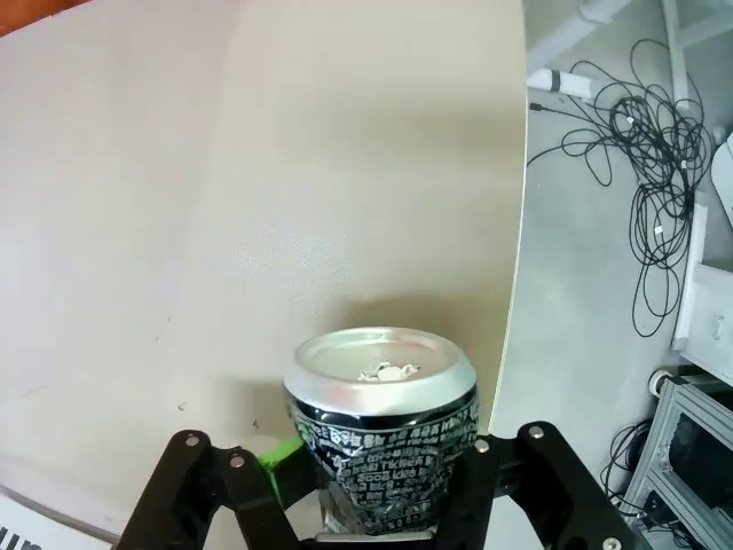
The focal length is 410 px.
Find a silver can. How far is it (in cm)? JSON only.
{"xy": [383, 430], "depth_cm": 9.2}
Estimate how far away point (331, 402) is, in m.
0.095
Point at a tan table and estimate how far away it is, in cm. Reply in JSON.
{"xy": [228, 172], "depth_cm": 14.2}
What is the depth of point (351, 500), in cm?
9.7
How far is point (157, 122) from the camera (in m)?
0.139
